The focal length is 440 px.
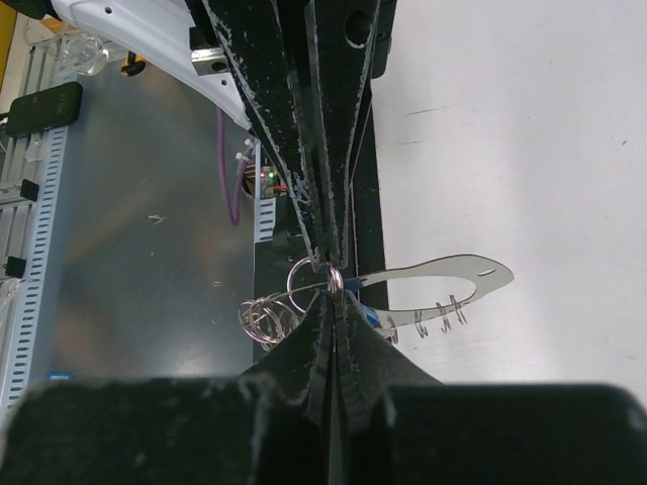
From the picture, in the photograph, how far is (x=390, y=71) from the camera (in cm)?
57.2

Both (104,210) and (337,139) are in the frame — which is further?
(104,210)

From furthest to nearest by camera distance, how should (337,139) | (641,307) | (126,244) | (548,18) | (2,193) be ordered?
(2,193) > (126,244) > (548,18) > (641,307) > (337,139)

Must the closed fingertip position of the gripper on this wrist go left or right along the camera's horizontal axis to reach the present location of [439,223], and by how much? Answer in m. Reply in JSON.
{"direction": "right", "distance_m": 0.128}

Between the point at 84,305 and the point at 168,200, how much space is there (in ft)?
0.60

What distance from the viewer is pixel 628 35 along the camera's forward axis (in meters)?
0.49

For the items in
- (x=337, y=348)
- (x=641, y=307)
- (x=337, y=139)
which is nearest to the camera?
(x=337, y=348)

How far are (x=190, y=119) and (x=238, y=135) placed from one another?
0.295 ft

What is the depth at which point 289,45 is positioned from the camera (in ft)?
0.41

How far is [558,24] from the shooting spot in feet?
1.71

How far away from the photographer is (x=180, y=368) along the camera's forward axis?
1.760ft

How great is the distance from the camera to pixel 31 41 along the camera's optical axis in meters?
0.82

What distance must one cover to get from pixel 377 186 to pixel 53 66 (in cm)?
64.3

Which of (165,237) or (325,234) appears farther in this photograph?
(165,237)

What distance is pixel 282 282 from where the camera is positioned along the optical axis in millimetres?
527

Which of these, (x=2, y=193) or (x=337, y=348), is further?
(x=2, y=193)

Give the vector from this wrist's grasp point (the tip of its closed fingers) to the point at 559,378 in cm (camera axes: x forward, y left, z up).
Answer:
(26.4, -22.6, -11.3)

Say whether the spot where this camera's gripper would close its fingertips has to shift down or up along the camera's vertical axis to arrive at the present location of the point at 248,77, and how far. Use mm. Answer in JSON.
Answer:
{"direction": "up", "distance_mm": 66}

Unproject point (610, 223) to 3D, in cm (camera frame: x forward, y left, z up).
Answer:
(43.9, -29.7, 1.9)

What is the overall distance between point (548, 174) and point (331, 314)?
1.455ft

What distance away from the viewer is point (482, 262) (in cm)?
46.4

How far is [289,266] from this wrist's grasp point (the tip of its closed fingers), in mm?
384

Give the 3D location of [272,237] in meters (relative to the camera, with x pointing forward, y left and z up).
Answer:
(0.550, 0.063, 0.006)

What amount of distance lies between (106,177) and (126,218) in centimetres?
8.7

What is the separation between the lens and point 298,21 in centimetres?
12.2

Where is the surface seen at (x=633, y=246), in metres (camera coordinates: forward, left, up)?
(0.427, -0.313, -0.004)

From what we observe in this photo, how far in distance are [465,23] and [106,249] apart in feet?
1.89
